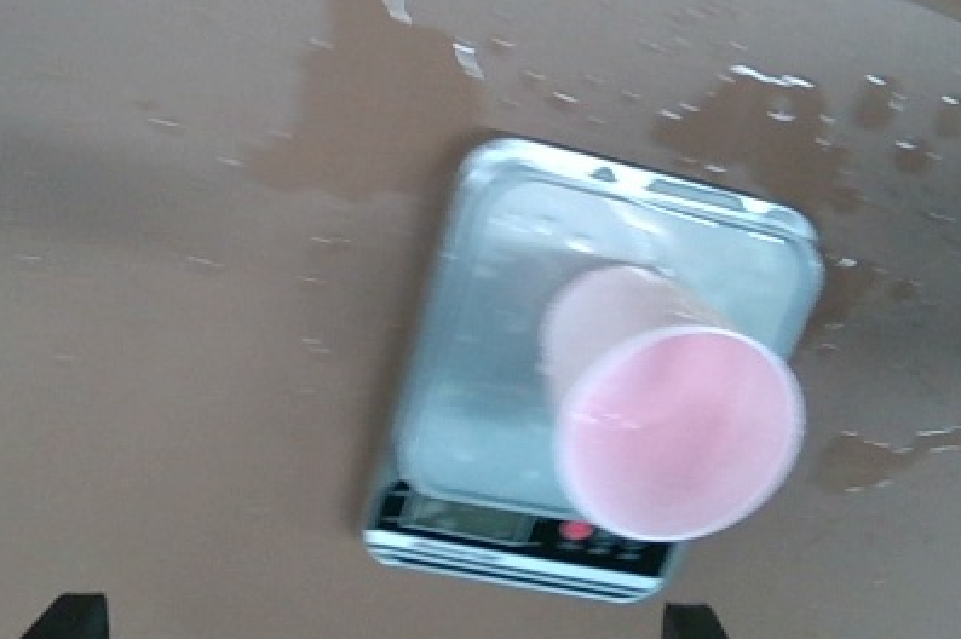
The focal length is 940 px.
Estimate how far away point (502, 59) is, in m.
0.363
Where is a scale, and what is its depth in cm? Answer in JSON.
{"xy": [468, 504], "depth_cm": 41.8}
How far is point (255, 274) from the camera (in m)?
0.392
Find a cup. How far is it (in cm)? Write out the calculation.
Location: (676, 434)
Edges: (659, 278), (692, 534)
Size in the image = √((692 − 659)² + (534 − 278)²) = 258 px
Real size ≈ 8.8 cm
Depth = focal length × real size ÷ size in the image = 940 × 8.8 ÷ 258 = 32.1 cm
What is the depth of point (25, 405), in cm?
40.9
